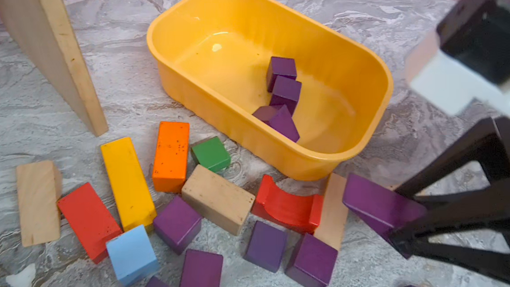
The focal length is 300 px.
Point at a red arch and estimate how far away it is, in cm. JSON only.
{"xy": [286, 203], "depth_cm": 28.1}
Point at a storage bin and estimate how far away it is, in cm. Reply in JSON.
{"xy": [175, 28], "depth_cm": 34.8}
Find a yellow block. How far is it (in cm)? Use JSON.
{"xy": [126, 182], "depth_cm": 27.4}
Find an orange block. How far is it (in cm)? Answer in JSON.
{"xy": [170, 162], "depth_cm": 27.3}
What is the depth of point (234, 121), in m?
0.28
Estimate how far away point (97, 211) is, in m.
0.26
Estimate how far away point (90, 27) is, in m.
0.41
